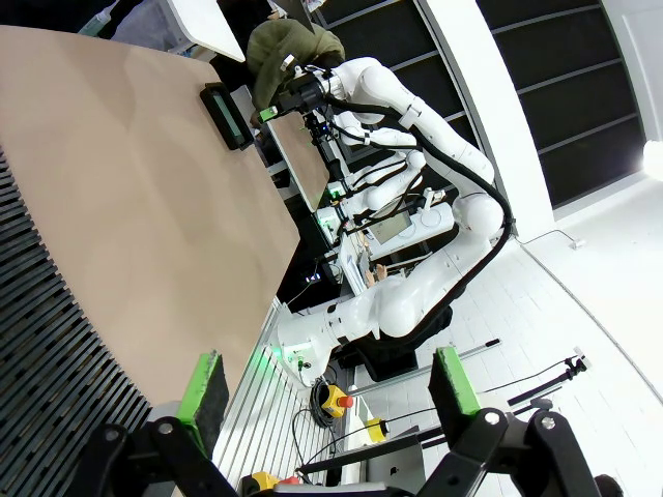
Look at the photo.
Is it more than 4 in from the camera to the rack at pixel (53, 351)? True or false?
True.
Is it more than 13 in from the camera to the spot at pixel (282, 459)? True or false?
True.
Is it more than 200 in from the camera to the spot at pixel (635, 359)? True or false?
False.
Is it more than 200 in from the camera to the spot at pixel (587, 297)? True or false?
False.
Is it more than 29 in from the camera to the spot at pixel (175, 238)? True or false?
False.
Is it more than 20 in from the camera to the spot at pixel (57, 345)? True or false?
False.
